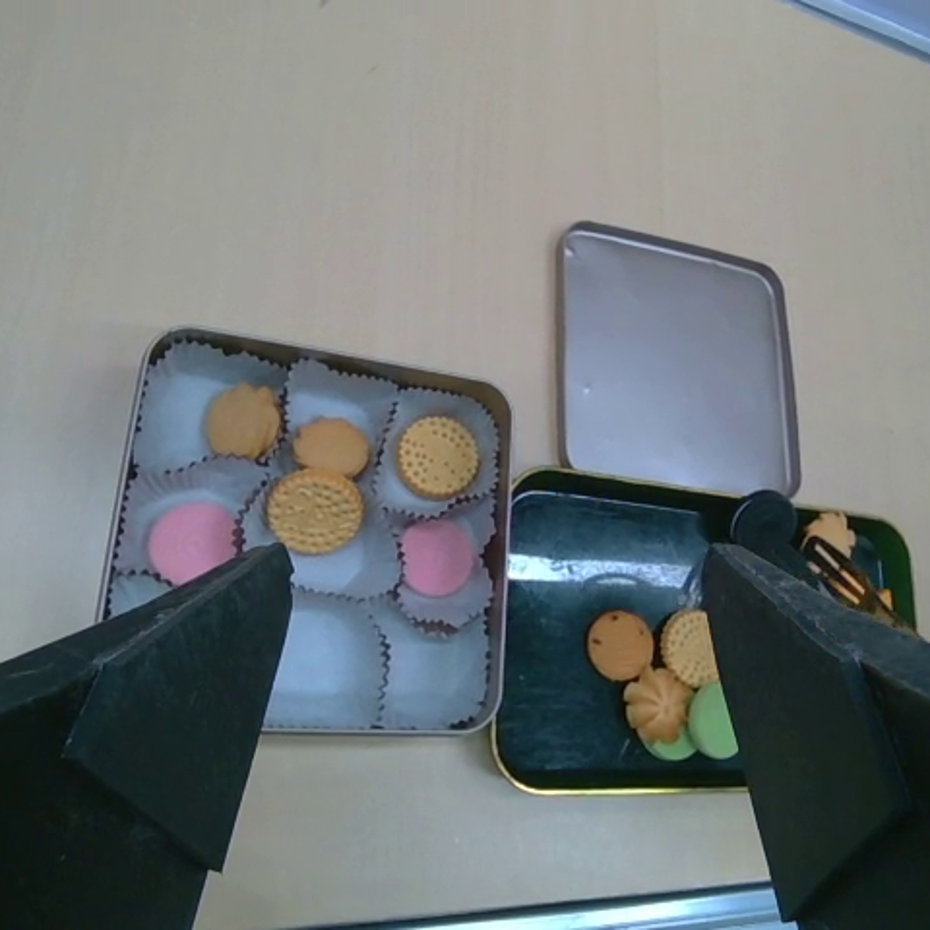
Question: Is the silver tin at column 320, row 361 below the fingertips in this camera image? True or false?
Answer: false

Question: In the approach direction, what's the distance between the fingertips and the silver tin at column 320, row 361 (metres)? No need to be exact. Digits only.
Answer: 0.21

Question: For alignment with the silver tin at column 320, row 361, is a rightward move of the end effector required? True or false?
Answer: false

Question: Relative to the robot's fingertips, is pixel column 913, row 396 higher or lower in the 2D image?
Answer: higher

